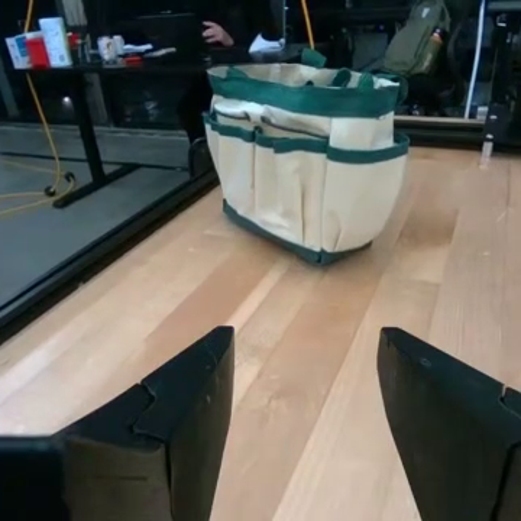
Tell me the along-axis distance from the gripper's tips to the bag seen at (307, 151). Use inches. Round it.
Approximately 10 in.
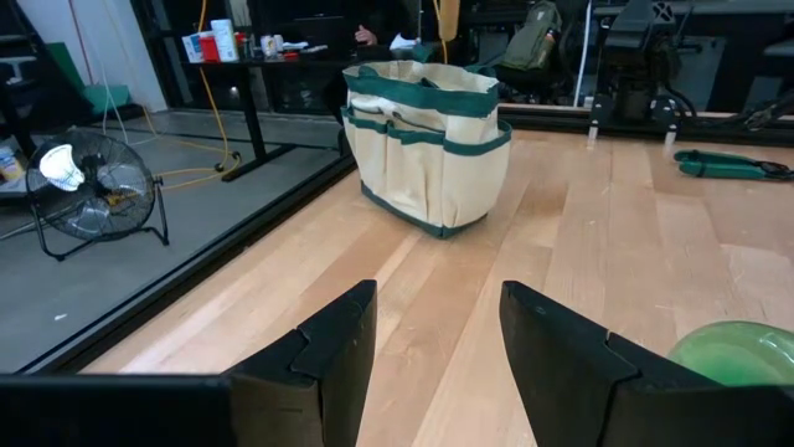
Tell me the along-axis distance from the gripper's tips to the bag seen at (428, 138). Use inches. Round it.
Approximately 10 in.
